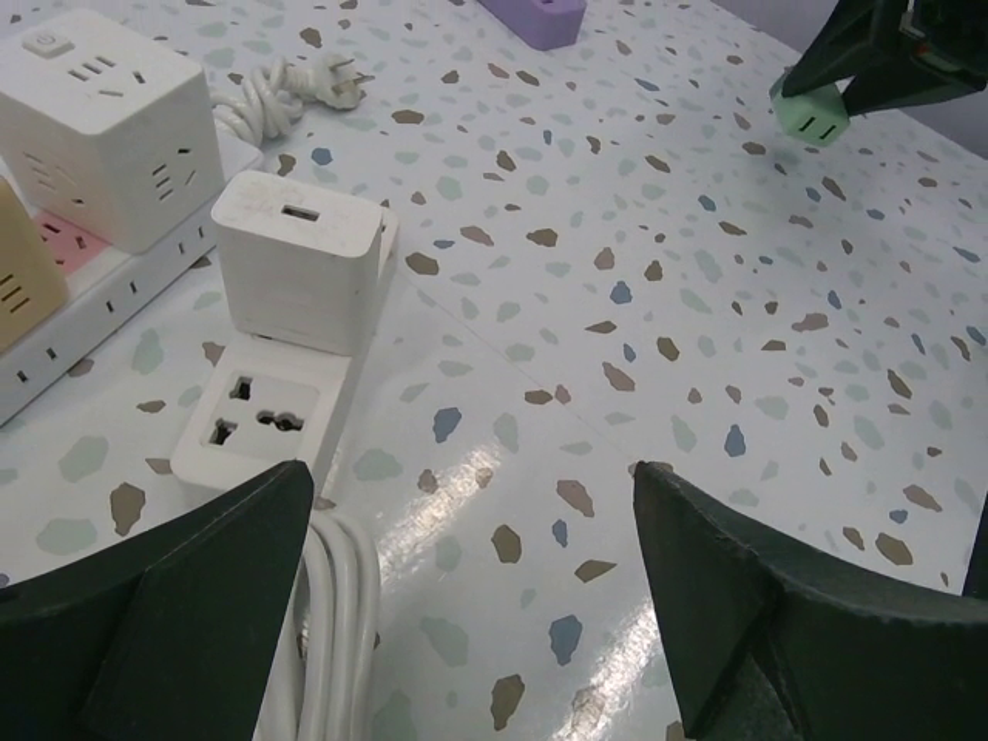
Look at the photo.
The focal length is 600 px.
Operator: Which of the two gets the larger horizontal pixel coordinate, the white power strip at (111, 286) or the green plug?
a. the white power strip
b. the green plug
Robot: b
Operator: If the green plug is ranked as more distant from the camera than the white power strip, is that ranking correct or wrong?
a. correct
b. wrong
Robot: a
Operator: If a depth image from this camera shows near things brighter, would the green plug appear brighter than the white power strip?
a. yes
b. no
Robot: b
Operator: Loading items starting from the right side of the image, is the green plug loaded after or before the white power strip?
a. before
b. after
Robot: a
Operator: Compared with the green plug, does the white power strip have more room between it and the photo's bottom edge?
a. no
b. yes
Robot: a
